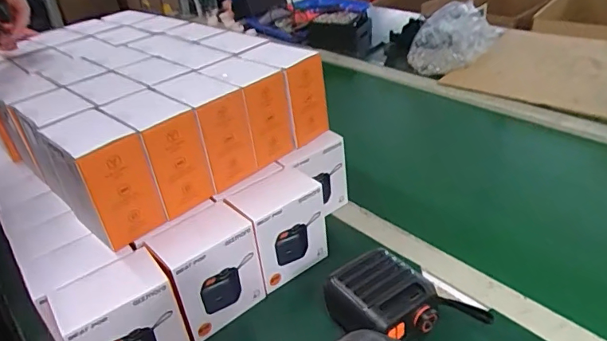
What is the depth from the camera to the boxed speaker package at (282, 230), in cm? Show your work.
Edge pixels: (266, 176), (308, 269)
True span across the view ≈ 12.4 cm
Span in the image = sqrt((308 - 266)^2 + (269 - 176)^2) = 102 px
Focal length ≈ 470 px
Depth = focal length * true span / span in the image = 470 * 12.4 / 102 = 57.1 cm
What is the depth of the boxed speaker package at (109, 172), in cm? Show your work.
Edge pixels: (77, 114), (132, 241)
True span across the view ≈ 14.4 cm
Span in the image = sqrt((132 - 77)^2 + (241 - 114)^2) = 138 px
Depth = focal length * true span / span in the image = 470 * 14.4 / 138 = 49.0 cm
